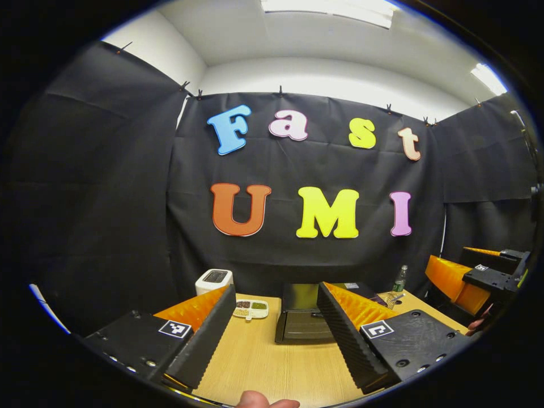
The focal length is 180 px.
point [296, 123] / point [304, 271] distance (cm) ... 90.1
point [208, 242] / point [253, 253] distance (cm) ... 23.5
point [163, 297] / point [199, 242] distance (cm) ... 41.2
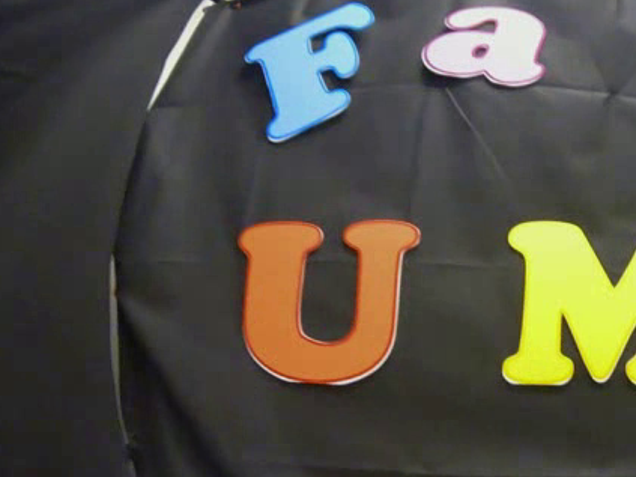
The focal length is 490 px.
point [600, 119] / point [630, 372] distance (cm) ... 49.1
point [345, 54] / point [250, 470] distance (cm) ... 82.7
point [355, 199] / point [480, 131] distance (cm) ... 23.5
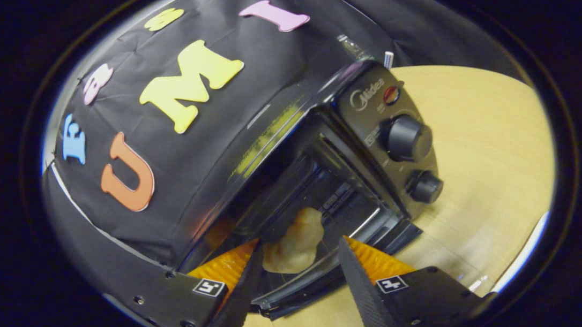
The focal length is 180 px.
point [377, 255] / point [274, 147] distance (cm) ... 10.2
point [168, 140] / point [224, 124] distance (cm) ... 23.1
point [151, 166] / point [405, 232] distance (cm) ... 76.9
